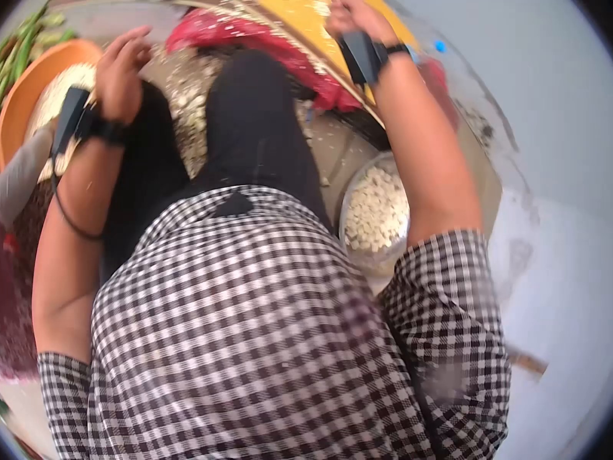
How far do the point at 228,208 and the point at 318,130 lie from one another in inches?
27.03

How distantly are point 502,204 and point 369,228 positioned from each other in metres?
2.00

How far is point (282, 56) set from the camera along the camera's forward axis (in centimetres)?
48.2

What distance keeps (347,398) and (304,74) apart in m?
0.66

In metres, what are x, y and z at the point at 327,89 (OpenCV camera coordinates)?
(0.062, -0.384, 0.559)

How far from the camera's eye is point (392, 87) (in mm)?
217

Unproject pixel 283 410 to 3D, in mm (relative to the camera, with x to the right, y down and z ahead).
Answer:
(-12, 108, 109)

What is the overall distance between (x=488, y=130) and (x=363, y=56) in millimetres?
1704

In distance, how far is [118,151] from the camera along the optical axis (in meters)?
0.19

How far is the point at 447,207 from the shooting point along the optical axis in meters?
0.22

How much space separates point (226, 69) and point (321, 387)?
0.46m

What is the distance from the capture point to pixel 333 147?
34.96 inches

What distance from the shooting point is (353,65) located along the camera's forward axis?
20.8cm

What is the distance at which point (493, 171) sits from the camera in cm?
169.1

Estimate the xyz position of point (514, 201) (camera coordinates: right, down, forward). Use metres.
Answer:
(2.171, -0.298, 1.697)

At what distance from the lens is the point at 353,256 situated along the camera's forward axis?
107.7 centimetres

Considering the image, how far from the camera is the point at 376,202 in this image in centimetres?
96.7
